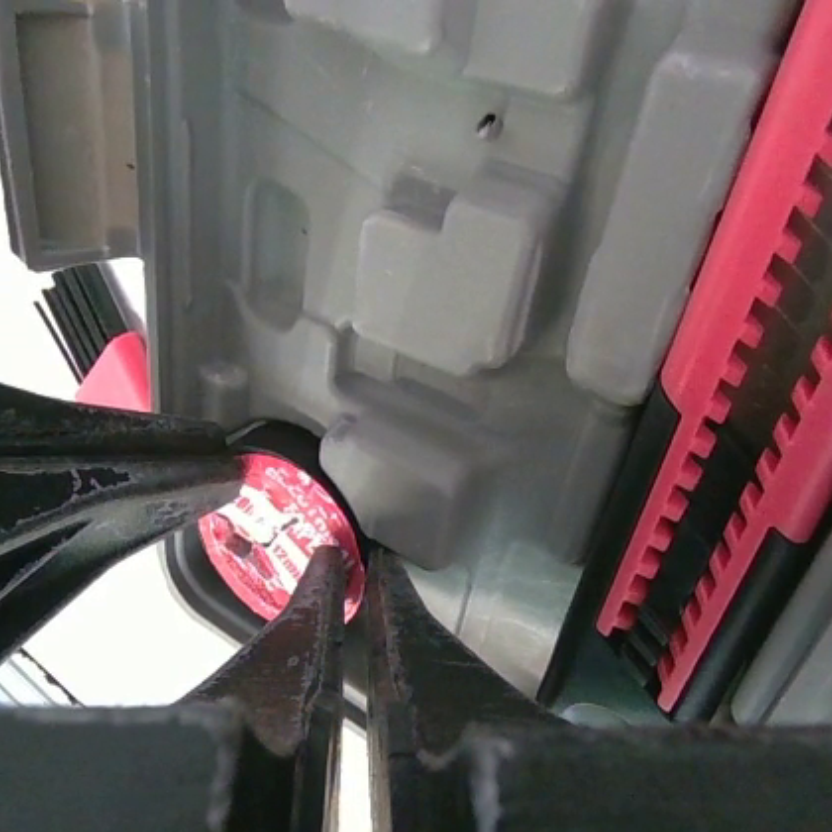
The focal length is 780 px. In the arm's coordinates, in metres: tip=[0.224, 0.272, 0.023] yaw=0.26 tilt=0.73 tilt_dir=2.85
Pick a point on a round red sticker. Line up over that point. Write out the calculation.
Round red sticker: pixel (262, 539)
Where the gripper would land: (357, 561)
Gap right in the image ≈ -0.017 m
Gap up in the image ≈ 0.002 m
Image right, in the arm's axes = (cos(yaw), sin(yaw)) = (cos(0.26), sin(0.26)) = (0.966, 0.257)
Image up, in the arm's axes = (-sin(yaw), cos(yaw)) = (-0.257, 0.966)
Move = gap right × image right + gap up × image up = -0.017 × (0.966, 0.257) + 0.002 × (-0.257, 0.966) = (-0.017, -0.002) m
Goal = tip + move = (0.224, 0.272) + (-0.017, -0.002) = (0.207, 0.270) m
Length of the move = √((-0.017)² + (-0.002)²) = 0.017 m
Lined up already (within 0.02 m)? 0.017 < 0.02, so yes
